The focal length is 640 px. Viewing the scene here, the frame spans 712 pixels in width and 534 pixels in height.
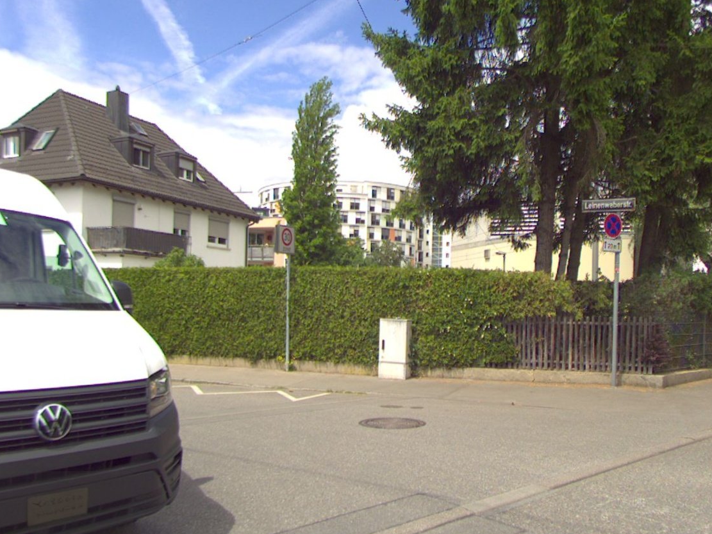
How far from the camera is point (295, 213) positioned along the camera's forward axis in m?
49.6

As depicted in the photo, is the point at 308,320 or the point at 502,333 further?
the point at 308,320

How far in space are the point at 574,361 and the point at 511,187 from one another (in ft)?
11.2

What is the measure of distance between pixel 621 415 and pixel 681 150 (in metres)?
5.51

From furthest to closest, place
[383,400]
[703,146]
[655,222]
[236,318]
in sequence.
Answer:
[236,318] > [655,222] > [703,146] > [383,400]

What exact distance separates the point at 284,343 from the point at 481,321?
14.9 ft

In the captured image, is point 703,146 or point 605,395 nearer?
point 605,395

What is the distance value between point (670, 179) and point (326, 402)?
975cm

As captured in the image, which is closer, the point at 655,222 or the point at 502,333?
the point at 502,333

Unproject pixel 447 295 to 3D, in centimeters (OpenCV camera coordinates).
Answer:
(183, 55, 1265)

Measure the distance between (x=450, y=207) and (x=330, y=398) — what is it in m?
6.40

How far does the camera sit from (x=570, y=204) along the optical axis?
14045 mm

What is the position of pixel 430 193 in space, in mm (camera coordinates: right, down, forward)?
(1631, -1525, 13904)

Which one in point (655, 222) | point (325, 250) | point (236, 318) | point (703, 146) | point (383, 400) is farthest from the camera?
point (325, 250)

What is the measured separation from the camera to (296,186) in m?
48.6

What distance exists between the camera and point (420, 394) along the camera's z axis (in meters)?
10.6

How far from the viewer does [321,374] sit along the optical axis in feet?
43.5

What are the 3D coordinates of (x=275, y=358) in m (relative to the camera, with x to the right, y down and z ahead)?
(-1.83, 2.02, 14.46)

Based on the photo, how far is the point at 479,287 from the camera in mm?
12368

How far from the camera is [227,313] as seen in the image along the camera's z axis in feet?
49.2

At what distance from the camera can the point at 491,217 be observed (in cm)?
1563

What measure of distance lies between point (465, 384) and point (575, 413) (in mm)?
3280

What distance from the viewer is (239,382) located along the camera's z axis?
12.5 meters
